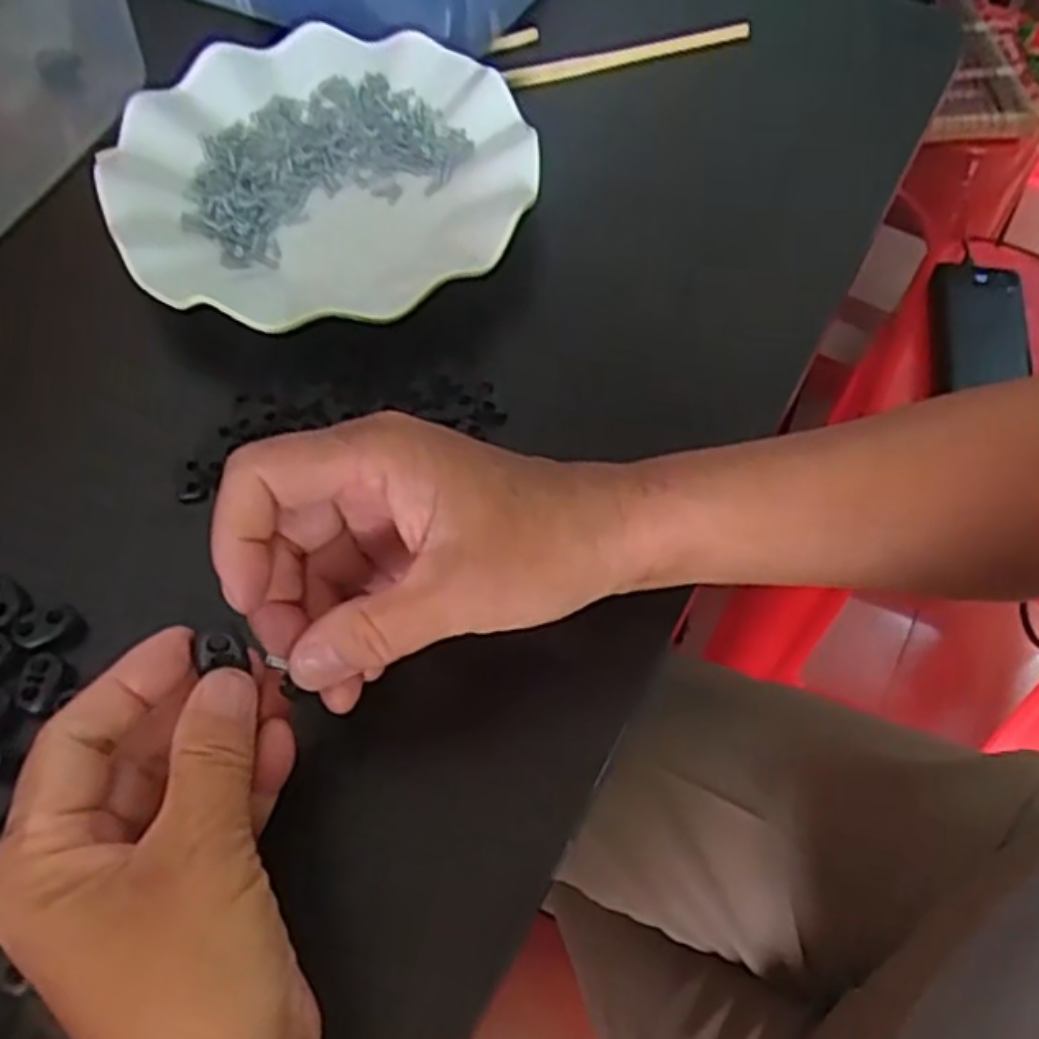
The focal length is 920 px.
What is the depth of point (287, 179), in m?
0.40
